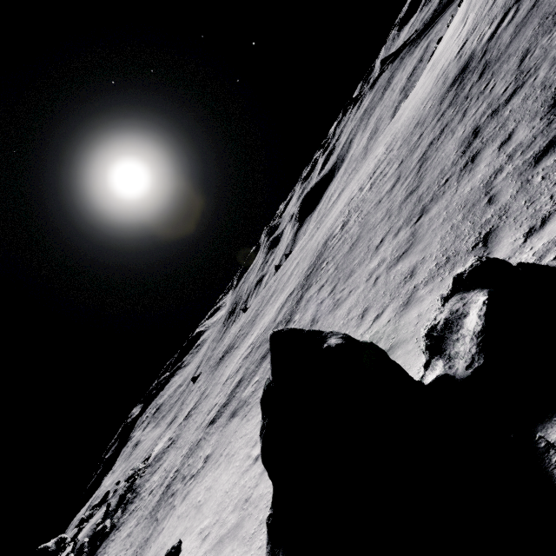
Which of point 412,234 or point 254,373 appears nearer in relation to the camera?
point 412,234

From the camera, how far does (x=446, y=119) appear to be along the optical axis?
41.2 feet

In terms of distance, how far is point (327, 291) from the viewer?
573 inches

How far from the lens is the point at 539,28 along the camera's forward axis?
9.16 meters

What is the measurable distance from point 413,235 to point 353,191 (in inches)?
674

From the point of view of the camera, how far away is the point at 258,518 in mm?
6309

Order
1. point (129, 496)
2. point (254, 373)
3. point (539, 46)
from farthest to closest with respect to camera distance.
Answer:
point (129, 496) → point (254, 373) → point (539, 46)

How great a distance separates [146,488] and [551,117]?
1536 inches

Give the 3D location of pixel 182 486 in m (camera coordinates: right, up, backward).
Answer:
(-5.66, -12.27, -16.39)

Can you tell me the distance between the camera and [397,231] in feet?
35.3

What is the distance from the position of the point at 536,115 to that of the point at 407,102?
24.8 metres

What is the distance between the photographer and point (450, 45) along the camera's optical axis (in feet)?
67.2

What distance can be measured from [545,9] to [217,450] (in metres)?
21.9

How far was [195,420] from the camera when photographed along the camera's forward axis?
29594mm

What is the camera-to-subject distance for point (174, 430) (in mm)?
39125

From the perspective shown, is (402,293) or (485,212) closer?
(485,212)

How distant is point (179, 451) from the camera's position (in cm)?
2609

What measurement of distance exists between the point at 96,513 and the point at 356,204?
163 ft

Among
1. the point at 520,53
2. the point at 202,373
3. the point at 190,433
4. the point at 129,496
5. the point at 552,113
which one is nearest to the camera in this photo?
the point at 552,113

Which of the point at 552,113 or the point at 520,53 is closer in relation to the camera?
the point at 552,113

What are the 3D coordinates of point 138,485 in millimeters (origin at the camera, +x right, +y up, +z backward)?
(-15987, -23757, -31875)

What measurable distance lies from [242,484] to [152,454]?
39.1 m

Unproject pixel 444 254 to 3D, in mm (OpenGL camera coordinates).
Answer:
(4231, 608, -7070)
